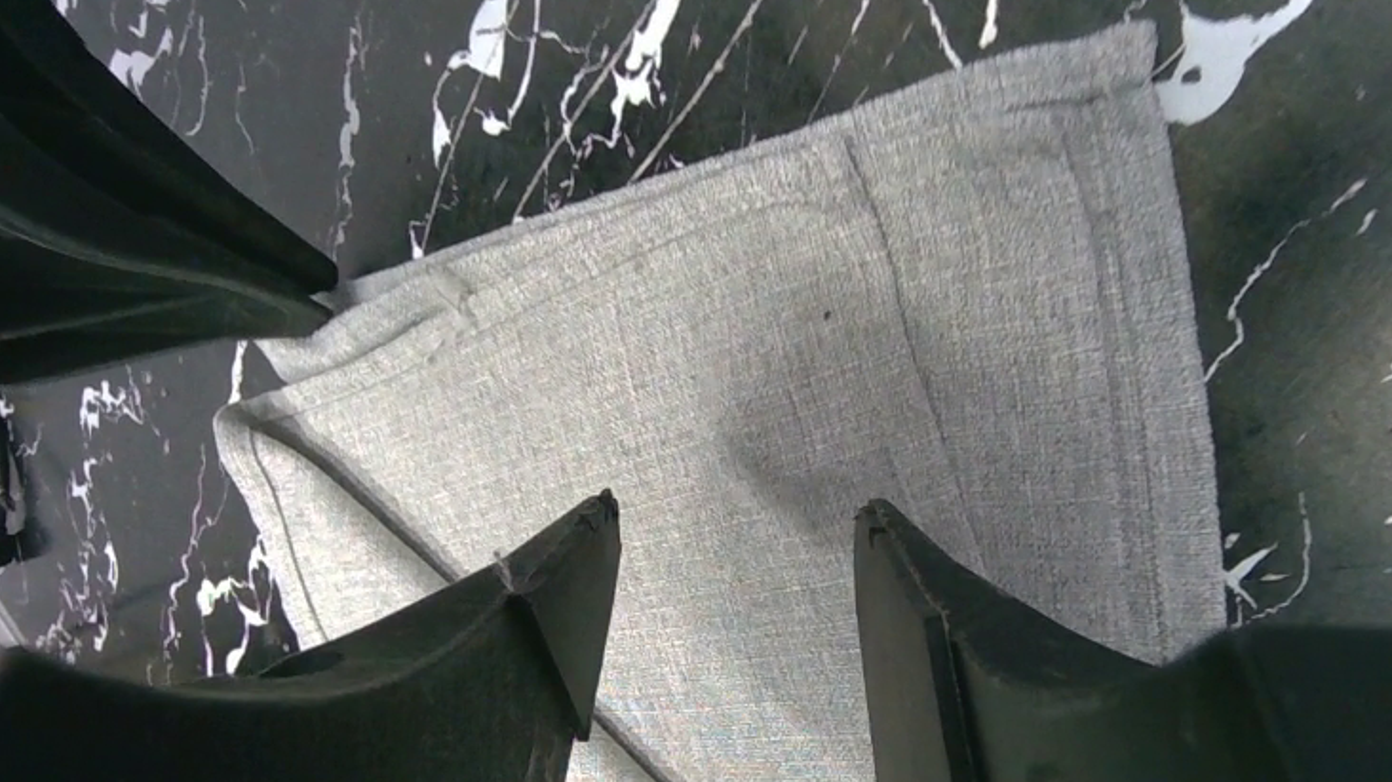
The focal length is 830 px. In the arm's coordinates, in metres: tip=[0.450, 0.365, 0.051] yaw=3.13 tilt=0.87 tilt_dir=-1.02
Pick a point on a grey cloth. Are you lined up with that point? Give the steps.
Grey cloth: at (864, 314)
Where the gripper would land if lowered straight down: (808, 481)
Offset right in the picture ≈ 0.013 m
Offset up in the picture ≈ 0.034 m
Picture right, in the arm's axes = (cos(yaw), sin(yaw)) = (cos(3.13), sin(3.13)) = (-1.000, 0.012)
Picture up, in the arm's axes = (-sin(yaw), cos(yaw)) = (-0.012, -1.000)
Move = offset right · picture right + offset up · picture up = 0.013 · (-1.000, 0.012) + 0.034 · (-0.012, -1.000) = (-0.013, -0.034) m
Target = tip + move = (0.450, 0.365) + (-0.013, -0.034) = (0.437, 0.331) m
Distance to move = √((-0.013)² + (-0.034)²) = 0.036 m
Lined up (within 0.02 m)? 0.036 ≥ 0.02, so no
